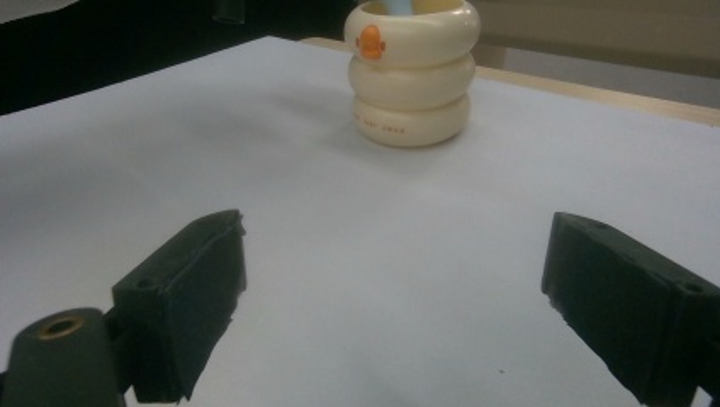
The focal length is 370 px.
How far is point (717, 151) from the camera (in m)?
0.278
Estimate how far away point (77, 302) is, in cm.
19.9
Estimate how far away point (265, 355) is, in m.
0.169
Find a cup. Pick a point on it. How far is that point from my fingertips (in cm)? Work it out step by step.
Where the fingertips would meet: pixel (388, 224), depth ~ 11.2 cm
Cup: pixel (413, 72), depth ~ 26.3 cm
Ahead = object depth - fingertip depth = 26.3 - 11.2 = 15.1 cm
Right of the fingertips ~ 3.0 cm
Down from the fingertips ~ -10.0 cm
Total distance = sqrt(ahead**2 + right**2 + down**2) = sqrt(15.1**2 + 3.0**2 + (-10.0)**2) = 18.4 cm
